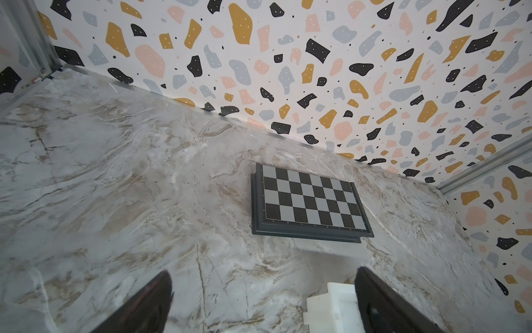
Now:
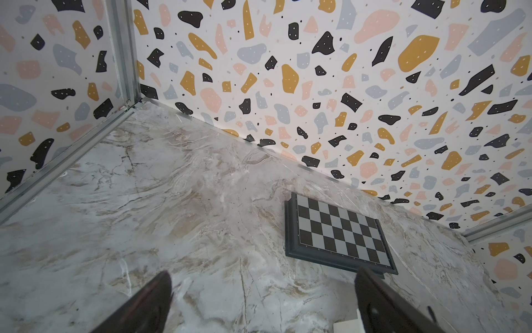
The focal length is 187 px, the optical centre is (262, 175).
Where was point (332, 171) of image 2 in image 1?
[306, 137]
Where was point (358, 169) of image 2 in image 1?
[333, 131]
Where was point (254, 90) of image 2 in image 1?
[201, 43]
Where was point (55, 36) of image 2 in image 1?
out of view
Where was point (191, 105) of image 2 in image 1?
[128, 70]
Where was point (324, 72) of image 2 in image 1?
[282, 12]
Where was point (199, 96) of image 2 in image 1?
[135, 57]
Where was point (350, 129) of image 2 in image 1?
[319, 85]
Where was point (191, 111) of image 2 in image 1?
[131, 79]
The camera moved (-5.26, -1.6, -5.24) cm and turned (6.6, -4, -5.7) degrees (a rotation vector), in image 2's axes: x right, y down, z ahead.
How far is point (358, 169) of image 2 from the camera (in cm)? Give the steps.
Match in image 1: (333, 131)
Lens distortion: small
With the camera's turn undone = (333, 131) rotated by (-6.6, 4, 5.7) degrees = (350, 160)
Parallax in y = 160 - 169 = -9 px, too small to triangulate
Estimated depth: about 58.1 cm
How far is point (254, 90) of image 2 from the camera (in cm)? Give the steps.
Match in image 1: (201, 43)
Lens distortion: small, but non-square pixels can throw off triangulation
Estimated depth: about 46.2 cm
